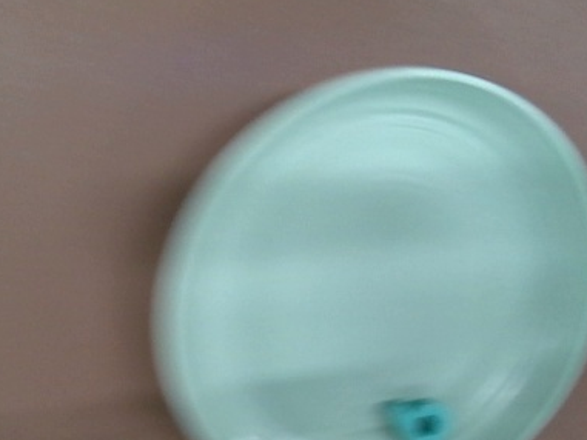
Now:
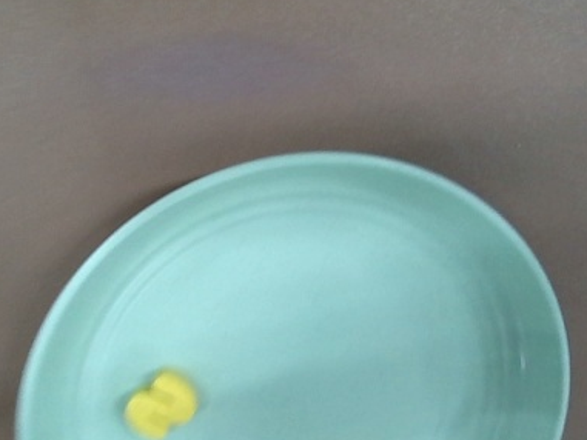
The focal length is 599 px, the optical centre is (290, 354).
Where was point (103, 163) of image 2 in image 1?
[258, 61]
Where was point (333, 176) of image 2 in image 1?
[446, 93]
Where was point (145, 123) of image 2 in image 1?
[296, 32]
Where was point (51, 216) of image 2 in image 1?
[207, 100]
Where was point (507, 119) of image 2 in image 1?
[573, 74]
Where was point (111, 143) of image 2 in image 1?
[267, 45]
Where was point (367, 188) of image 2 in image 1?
[469, 108]
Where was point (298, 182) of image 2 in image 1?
[418, 95]
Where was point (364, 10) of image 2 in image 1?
out of view
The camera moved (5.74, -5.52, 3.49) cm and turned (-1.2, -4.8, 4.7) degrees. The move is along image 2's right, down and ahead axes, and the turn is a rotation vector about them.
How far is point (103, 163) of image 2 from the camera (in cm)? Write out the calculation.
In image 1: (258, 61)
Lens distortion: small
Without the rotation = (258, 61) rotated by (1.2, 4.8, -4.7) degrees = (283, 48)
Disparity in x = 283 - 103 = 180 px
Pixels from centre = 283 - 290 = -7 px
Depth = (focal length · move right - pixels from centre · move ahead) / disparity = (599 · 5.74 - (-7) · 3.49) / 180 = (3438.26 - (-24.43)) / 180 = 3462.69 / 180 = 19.2 cm
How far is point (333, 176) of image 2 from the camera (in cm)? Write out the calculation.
In image 1: (446, 93)
Lens distortion: small
Without the rotation = (446, 93) rotated by (1.2, 4.8, -4.7) degrees = (479, 57)
Disparity in x = 479 - 333 = 146 px
Pixels from centre = 479 - 290 = 189 px
Depth = (focal length · move right - pixels from centre · move ahead) / disparity = (599 · 5.74 - 189 · 3.49) / 146 = (3438.26 - 659.61) / 146 = 2778.65 / 146 = 19.0 cm
